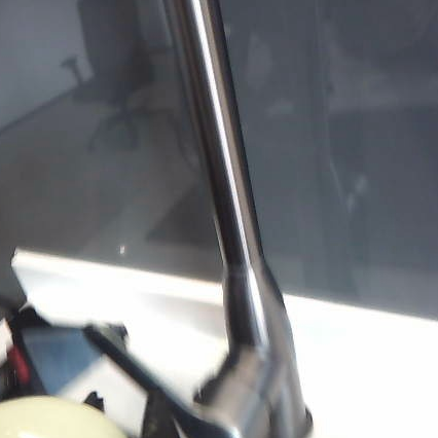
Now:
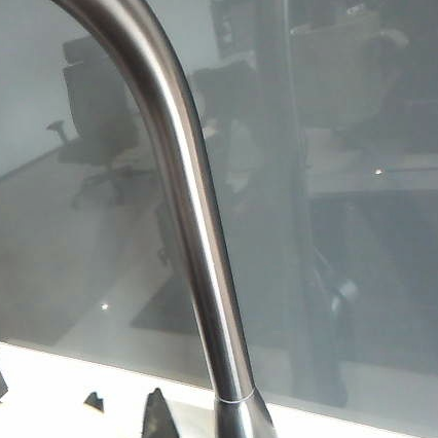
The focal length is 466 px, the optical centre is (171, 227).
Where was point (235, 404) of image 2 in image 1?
[244, 272]
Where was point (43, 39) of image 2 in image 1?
out of view
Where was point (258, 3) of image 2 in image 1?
out of view
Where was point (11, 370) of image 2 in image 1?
[30, 276]
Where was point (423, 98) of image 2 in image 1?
out of view
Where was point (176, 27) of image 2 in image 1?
out of view
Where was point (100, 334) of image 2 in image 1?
[114, 235]
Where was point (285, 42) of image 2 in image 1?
out of view
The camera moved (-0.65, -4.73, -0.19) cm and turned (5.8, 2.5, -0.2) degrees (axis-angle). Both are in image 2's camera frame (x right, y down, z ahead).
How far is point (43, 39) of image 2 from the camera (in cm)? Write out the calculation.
Same point in image 1: out of view, so can't triangulate
Depth by eye ≈ 30.7 cm
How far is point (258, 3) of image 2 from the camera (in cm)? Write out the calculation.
Same point in image 1: out of view, so can't triangulate
Depth by eye ≈ 23.5 cm
